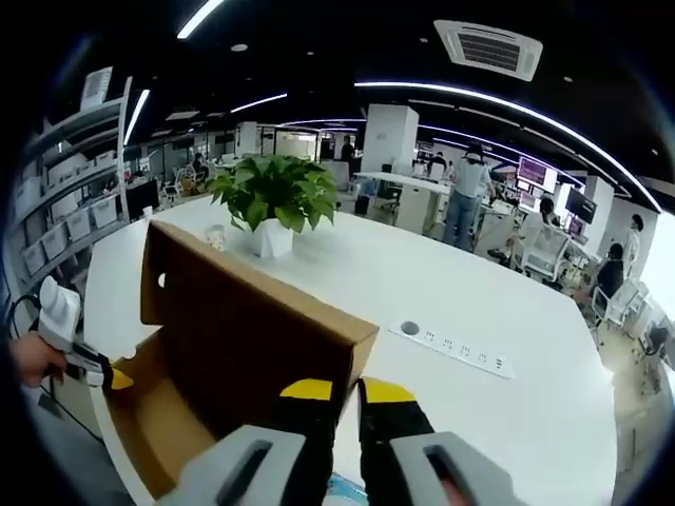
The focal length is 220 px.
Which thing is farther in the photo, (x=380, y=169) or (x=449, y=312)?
(x=380, y=169)

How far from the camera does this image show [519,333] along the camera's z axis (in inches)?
16.94

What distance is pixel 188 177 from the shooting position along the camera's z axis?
363.8 cm

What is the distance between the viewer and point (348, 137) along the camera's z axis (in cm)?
544.6

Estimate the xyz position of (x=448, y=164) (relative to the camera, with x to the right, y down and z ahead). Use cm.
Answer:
(262.4, -278.4, 485.8)

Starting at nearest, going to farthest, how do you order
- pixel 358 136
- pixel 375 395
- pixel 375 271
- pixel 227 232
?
pixel 375 395 < pixel 375 271 < pixel 227 232 < pixel 358 136

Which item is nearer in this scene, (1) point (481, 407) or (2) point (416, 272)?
(1) point (481, 407)

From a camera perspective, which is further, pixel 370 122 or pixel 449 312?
pixel 370 122

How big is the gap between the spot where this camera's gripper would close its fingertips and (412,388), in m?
0.250

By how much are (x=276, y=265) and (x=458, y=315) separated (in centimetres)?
49.9

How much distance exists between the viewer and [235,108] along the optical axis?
4170mm

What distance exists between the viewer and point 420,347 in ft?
1.303

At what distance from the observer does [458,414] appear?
26.7 centimetres

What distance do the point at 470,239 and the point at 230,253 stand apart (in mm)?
2884

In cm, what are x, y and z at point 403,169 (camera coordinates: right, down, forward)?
(133.8, -246.8, 480.3)

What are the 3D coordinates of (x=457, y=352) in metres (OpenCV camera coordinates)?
(0.219, 0.161, 0.385)

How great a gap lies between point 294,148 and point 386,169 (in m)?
2.886

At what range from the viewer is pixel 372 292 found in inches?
21.33

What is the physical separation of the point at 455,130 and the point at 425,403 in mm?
6685

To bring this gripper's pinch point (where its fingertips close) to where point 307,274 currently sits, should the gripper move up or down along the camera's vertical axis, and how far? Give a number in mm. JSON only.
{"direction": "up", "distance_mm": 49}

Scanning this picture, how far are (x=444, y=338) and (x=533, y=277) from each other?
2.263 metres

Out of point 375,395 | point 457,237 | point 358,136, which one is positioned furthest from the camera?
point 358,136

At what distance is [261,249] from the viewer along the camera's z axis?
62.4 cm

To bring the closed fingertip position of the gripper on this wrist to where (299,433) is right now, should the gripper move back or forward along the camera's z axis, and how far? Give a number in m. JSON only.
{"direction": "back", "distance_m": 0.070}

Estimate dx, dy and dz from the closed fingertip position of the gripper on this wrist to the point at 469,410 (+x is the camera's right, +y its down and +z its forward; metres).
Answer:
(0.188, 0.171, 0.143)

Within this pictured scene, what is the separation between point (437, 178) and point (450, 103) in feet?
6.327

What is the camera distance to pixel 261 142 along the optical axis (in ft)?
18.010
